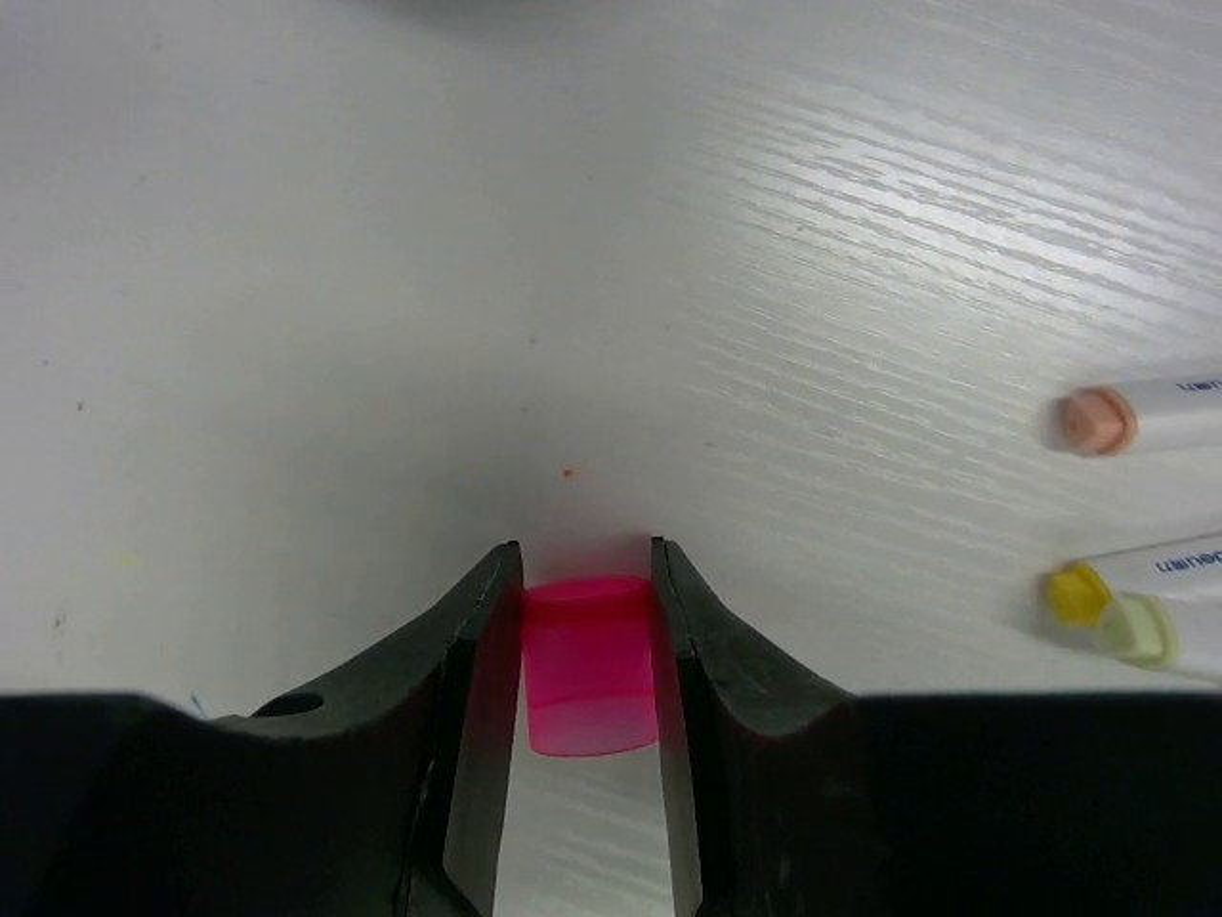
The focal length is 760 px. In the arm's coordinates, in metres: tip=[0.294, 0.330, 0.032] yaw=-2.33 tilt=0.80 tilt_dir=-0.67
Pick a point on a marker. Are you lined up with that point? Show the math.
Marker: at (1152, 415)
Where the gripper would land if it went straight down: (591, 557)
Gap right in the picture: about 0.101 m
Gap up in the picture: about 0.027 m
Picture right, in the arm's axes = (cos(yaw), sin(yaw)) = (cos(-2.33), sin(-2.33)) = (-0.688, -0.725)
Picture up, in the arm's axes = (-sin(yaw), cos(yaw)) = (0.725, -0.688)
Move = gap right * picture right + gap up * picture up = 0.101 * (-0.688, -0.725) + 0.027 * (0.725, -0.688) = (-0.050, -0.092) m
Goal = tip + move = (0.294, 0.330) + (-0.050, -0.092) = (0.244, 0.238) m
Distance to move = sqrt((-0.050)^2 + (-0.092)^2) = 0.105 m
Lined up (within 0.02 m)? 0.105 >= 0.02, so no
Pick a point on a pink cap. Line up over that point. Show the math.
Pink cap: at (587, 629)
Where the gripper would land if it went straight down: (591, 557)
Gap right in the picture: about 0.000 m
Gap up in the picture: about -0.012 m
Picture right, in the arm's axes = (cos(yaw), sin(yaw)) = (cos(-2.33), sin(-2.33)) = (-0.688, -0.725)
Picture up, in the arm's axes = (-sin(yaw), cos(yaw)) = (0.725, -0.688)
Move = gap right * picture right + gap up * picture up = 0.000 * (-0.688, -0.725) + (-0.012) * (0.725, -0.688) = (-0.009, 0.008) m
Goal = tip + move = (0.294, 0.330) + (-0.009, 0.008) = (0.285, 0.338) m
Distance to move = sqrt((-0.009)^2 + 0.008^2) = 0.012 m
Lined up before the move (within 0.02 m)? 0.012 < 0.02, so yes
